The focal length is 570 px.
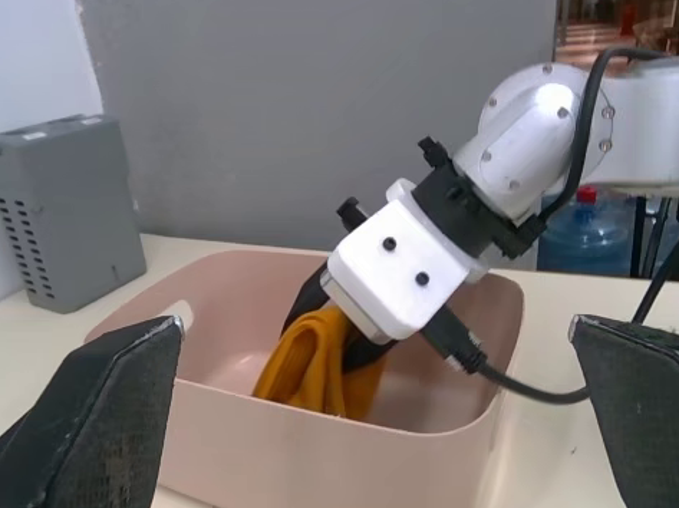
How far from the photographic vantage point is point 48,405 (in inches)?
2.56

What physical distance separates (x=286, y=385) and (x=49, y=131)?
0.375 m

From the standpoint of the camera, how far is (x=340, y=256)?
0.731 ft

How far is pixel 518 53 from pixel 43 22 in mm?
512

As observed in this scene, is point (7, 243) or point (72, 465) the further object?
point (7, 243)

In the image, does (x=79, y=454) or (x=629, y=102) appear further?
(x=629, y=102)

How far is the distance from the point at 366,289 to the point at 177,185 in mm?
557

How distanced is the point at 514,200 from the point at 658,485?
18.0cm

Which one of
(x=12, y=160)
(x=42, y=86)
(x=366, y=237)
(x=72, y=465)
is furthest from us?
(x=42, y=86)

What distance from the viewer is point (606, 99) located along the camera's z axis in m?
0.238

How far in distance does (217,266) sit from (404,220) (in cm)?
21.5

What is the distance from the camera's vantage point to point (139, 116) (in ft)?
2.304

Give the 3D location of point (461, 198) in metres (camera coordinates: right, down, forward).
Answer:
(0.052, -0.024, 0.248)

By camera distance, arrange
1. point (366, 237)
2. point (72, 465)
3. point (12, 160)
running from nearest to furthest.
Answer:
1. point (72, 465)
2. point (366, 237)
3. point (12, 160)

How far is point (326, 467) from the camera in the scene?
9.96 inches

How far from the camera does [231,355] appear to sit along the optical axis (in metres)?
0.427

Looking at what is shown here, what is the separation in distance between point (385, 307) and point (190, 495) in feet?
0.600

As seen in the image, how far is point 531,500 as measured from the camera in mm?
303

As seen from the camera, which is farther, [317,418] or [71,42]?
[71,42]

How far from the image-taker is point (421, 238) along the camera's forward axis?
237 millimetres

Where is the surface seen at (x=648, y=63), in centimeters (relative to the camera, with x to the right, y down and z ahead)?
(12.9, -7.9, 24.2)

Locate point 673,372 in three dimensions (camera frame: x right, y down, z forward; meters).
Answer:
(0.043, 0.015, 0.073)

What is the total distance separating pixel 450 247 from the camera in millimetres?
242
